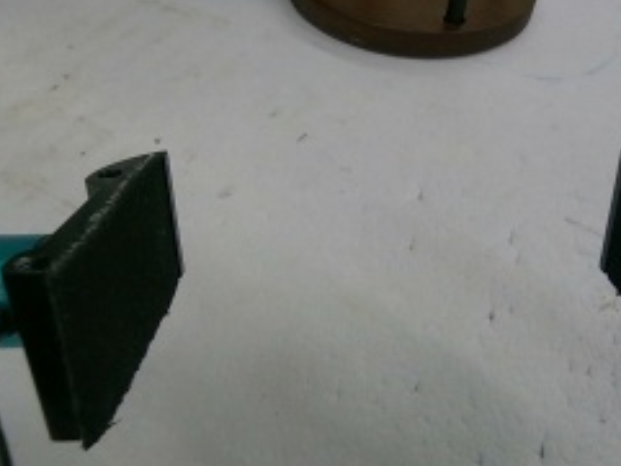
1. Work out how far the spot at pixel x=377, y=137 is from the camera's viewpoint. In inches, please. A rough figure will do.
7
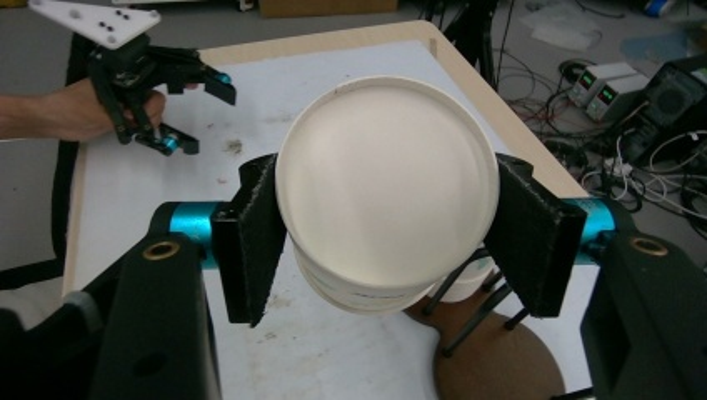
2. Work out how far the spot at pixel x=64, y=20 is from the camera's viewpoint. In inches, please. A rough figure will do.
12
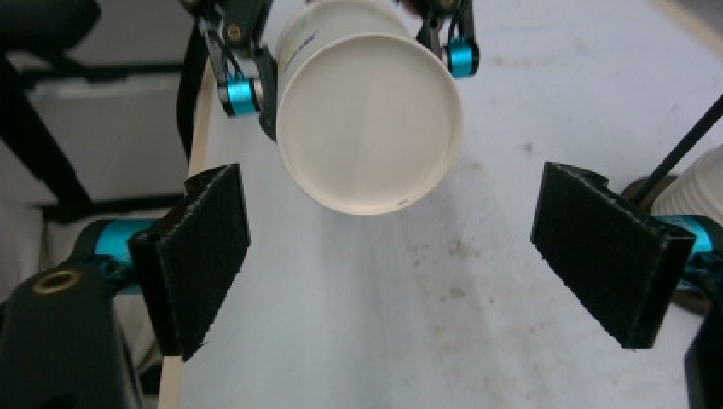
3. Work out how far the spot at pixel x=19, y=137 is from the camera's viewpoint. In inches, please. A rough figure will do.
19
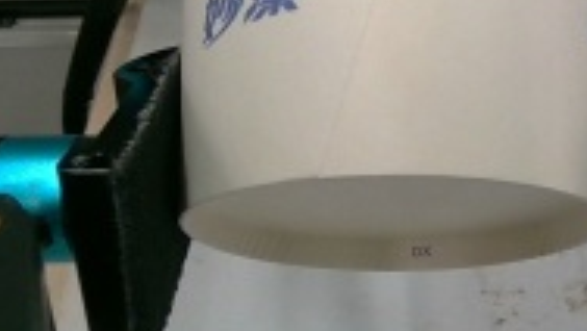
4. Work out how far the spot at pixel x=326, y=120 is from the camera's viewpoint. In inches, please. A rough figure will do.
3
